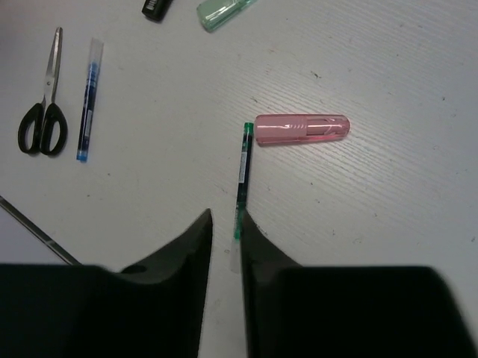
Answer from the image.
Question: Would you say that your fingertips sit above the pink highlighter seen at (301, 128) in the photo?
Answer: No.

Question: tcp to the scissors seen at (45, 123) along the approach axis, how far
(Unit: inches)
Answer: About 7.3 inches.

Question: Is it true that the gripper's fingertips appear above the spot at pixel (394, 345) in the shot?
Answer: Yes.

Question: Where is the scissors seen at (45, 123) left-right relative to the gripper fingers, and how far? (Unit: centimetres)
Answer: 22.3 centimetres left.

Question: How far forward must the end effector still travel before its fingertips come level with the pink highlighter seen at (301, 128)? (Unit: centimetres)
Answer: About 12.4 centimetres.

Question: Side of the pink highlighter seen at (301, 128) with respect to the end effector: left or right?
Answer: Right.

